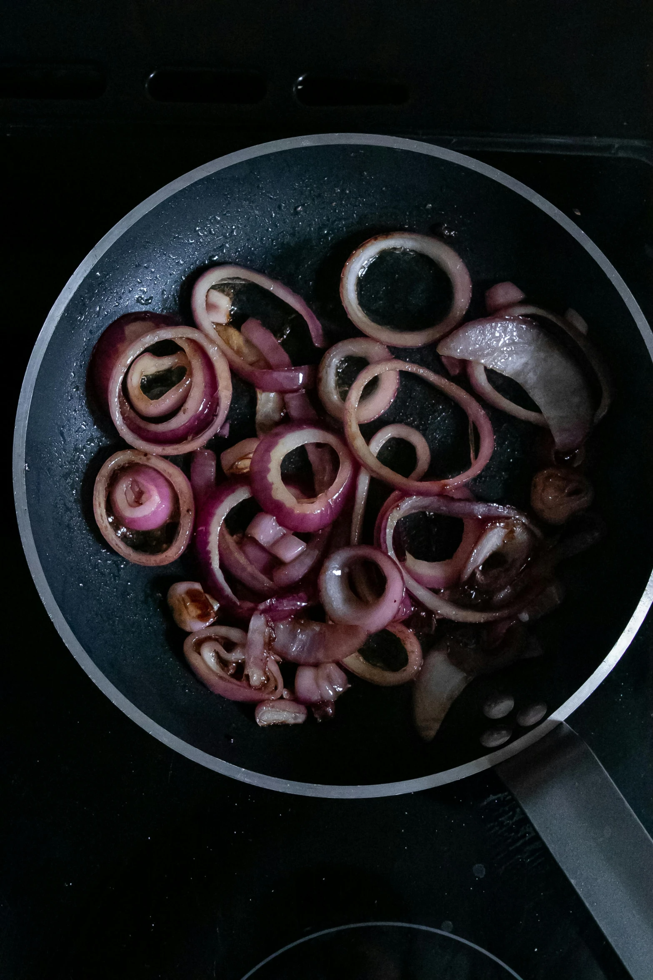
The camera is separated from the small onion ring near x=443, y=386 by 14.4 inches.
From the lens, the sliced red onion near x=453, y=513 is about 13.8 inches away.
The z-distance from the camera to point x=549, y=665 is 13.3 inches.
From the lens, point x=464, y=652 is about 13.6 inches away.
